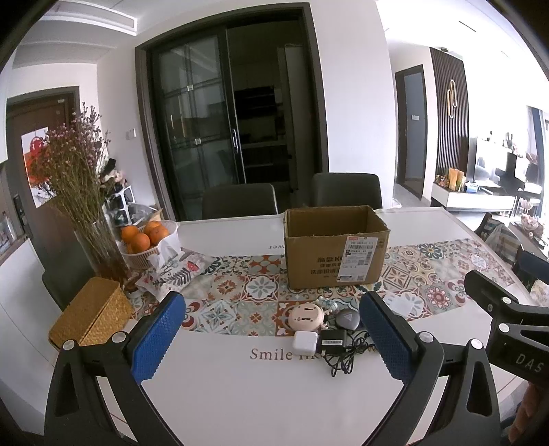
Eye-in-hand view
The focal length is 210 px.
### Tell me the distance between the camera and the surface at 420,143.
Options: 4.33 meters | 2.89 meters
2.89 meters

### Which of the surface at 266,168 and the surface at 207,153 is at the front, depth-wise?
Options: the surface at 266,168 | the surface at 207,153
the surface at 207,153

### Which one is more distant from the lens: the surface at 266,69 or the surface at 173,126?
Options: the surface at 173,126 | the surface at 266,69
the surface at 266,69

### The surface at 247,79: less than 2 meters from camera?
Options: Yes | No
No

